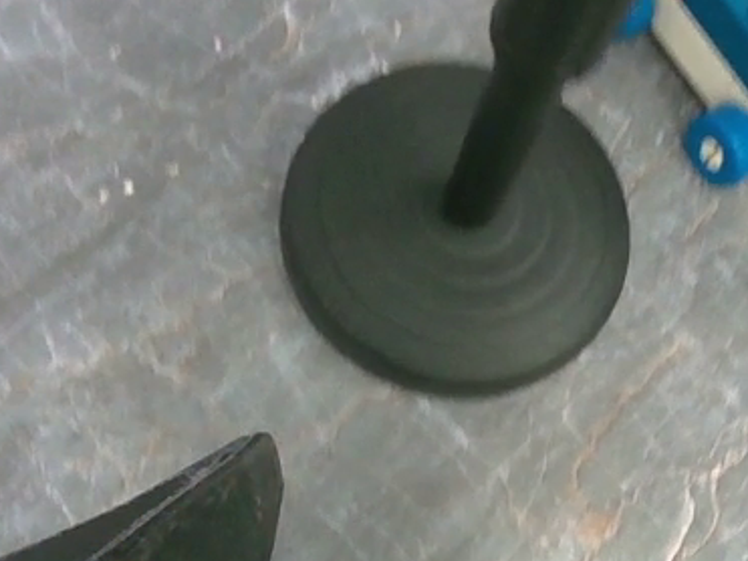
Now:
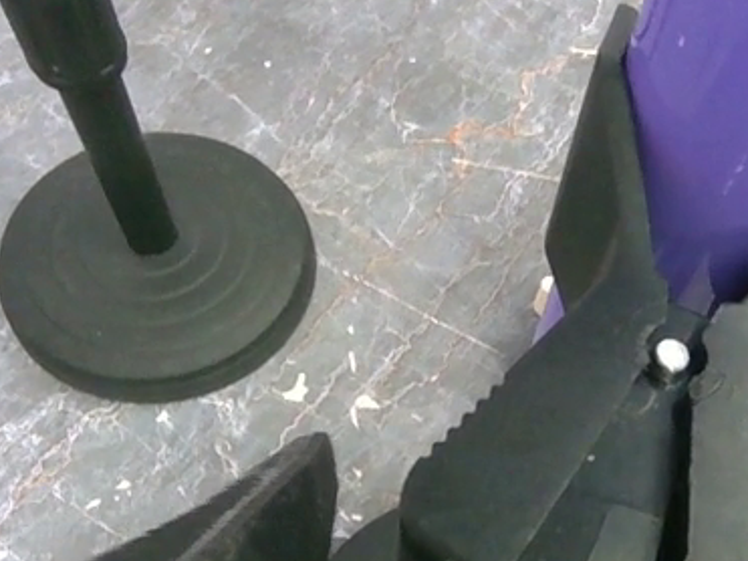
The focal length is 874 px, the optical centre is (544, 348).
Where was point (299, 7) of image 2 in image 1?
out of view
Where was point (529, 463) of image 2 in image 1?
moved
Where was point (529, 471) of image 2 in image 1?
moved
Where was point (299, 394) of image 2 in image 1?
out of view
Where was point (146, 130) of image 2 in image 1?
out of view
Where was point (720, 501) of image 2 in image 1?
moved
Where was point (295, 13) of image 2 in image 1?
out of view
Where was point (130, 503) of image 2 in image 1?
out of view
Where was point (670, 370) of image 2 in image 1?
moved
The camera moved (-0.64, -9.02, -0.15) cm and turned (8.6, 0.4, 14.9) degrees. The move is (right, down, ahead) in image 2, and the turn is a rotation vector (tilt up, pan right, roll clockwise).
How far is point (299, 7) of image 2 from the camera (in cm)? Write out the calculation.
Match in image 1: out of view, so can't triangulate
Depth ~ 39.5 cm
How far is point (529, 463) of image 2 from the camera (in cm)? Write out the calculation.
Match in image 1: it moved, so can't triangulate
Depth ~ 8.0 cm
